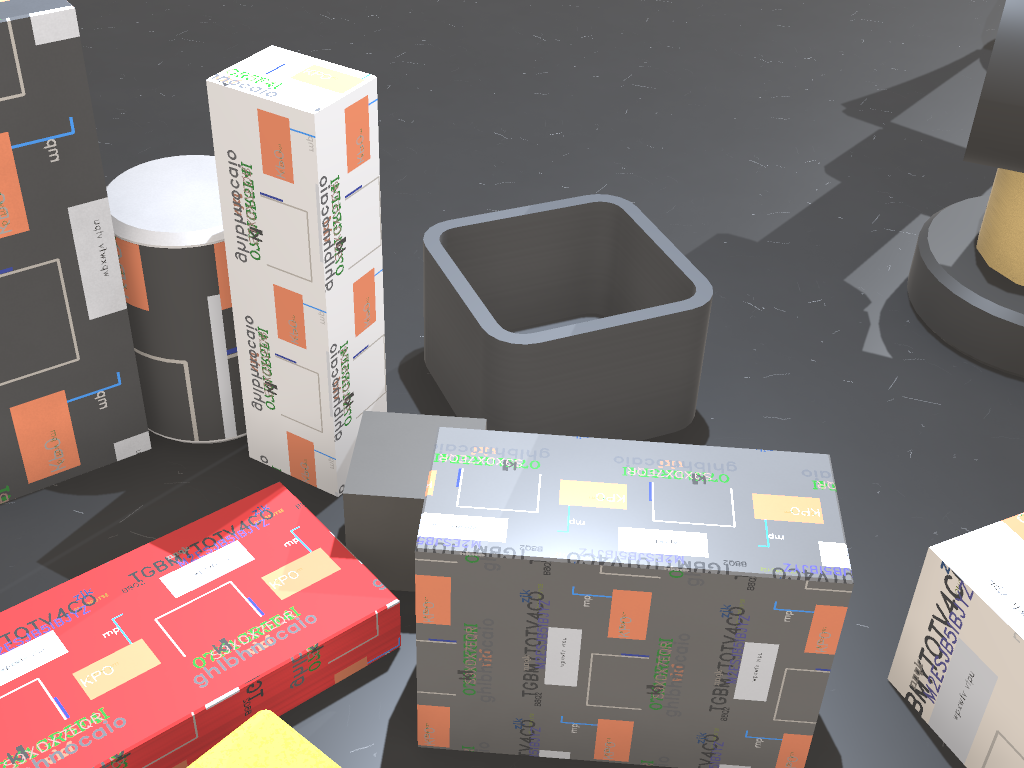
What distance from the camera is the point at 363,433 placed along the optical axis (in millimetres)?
523

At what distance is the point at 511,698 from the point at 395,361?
0.240m

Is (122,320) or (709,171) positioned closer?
(122,320)

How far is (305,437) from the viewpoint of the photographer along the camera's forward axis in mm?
556

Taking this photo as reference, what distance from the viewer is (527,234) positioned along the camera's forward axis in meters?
0.635

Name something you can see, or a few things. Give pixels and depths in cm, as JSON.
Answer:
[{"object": "bin", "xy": [557, 288], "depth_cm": 66.2}]

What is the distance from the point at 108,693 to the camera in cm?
44.6

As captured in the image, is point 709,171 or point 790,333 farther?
point 709,171

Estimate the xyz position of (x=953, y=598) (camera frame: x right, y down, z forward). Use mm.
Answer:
(150, 73, 448)

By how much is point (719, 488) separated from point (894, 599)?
140mm

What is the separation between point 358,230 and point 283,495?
0.111 meters

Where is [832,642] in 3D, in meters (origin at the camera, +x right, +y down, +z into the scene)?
(0.102, 0.082, 0.417)

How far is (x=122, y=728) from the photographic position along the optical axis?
0.435 metres

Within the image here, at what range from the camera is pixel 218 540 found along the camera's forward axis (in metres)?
0.506

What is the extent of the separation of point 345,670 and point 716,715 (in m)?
0.137

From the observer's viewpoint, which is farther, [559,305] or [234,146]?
[559,305]

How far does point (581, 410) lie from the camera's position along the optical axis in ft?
1.893

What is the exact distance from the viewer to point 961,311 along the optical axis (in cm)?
65.4
